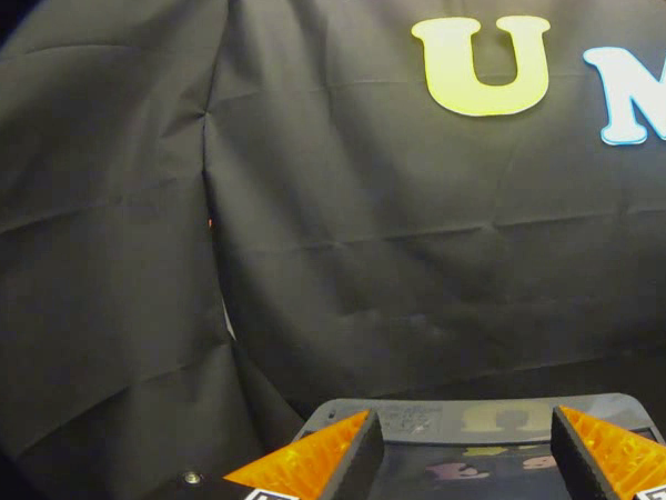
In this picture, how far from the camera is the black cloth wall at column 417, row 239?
0.742 m
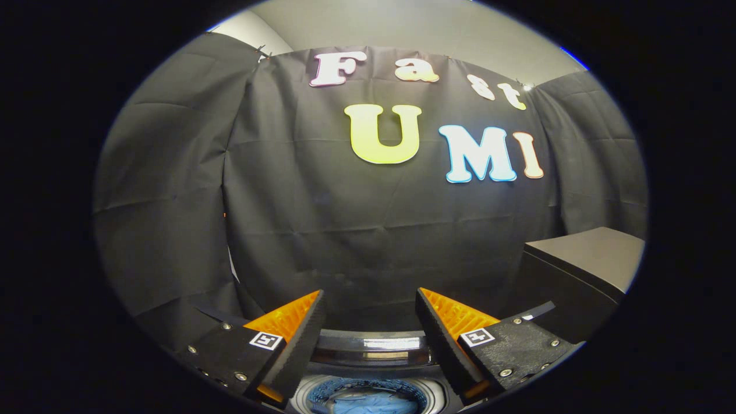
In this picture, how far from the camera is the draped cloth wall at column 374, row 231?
0.710 m
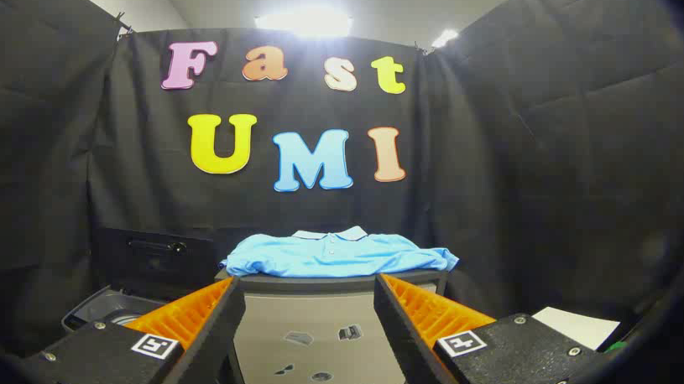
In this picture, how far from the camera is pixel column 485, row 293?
0.933 m
